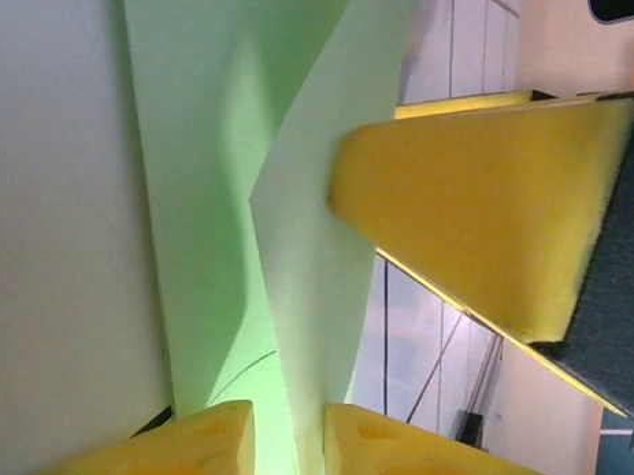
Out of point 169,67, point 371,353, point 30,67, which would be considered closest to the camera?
point 30,67

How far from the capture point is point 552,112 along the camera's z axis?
0.07 meters

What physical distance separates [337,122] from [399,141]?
1.6 cm

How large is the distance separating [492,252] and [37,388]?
63 millimetres

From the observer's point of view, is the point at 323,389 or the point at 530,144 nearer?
the point at 530,144

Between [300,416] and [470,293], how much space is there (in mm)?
37

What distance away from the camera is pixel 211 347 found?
103 mm

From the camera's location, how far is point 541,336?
7.4 centimetres

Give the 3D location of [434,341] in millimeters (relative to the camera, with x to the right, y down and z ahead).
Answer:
(62, 55, 294)

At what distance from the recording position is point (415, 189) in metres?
0.08

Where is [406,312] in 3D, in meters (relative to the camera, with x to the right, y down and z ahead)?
(0.037, 0.032, 0.234)

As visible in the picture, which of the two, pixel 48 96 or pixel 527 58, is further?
pixel 527 58

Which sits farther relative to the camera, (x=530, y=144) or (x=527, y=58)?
(x=527, y=58)

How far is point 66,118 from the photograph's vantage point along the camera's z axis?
6.8 centimetres

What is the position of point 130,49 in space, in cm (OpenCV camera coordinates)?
(-2.7, -2.7, 7.7)

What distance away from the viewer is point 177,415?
95mm

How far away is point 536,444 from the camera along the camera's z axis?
26.81 inches

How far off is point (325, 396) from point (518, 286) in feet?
0.14

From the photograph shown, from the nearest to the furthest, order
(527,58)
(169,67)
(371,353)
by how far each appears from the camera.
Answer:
1. (169,67)
2. (371,353)
3. (527,58)

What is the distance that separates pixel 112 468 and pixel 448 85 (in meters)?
0.24

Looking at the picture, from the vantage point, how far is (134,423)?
3.36 inches

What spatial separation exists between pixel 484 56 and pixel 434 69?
0.14 meters

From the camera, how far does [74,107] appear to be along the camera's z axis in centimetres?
6.9
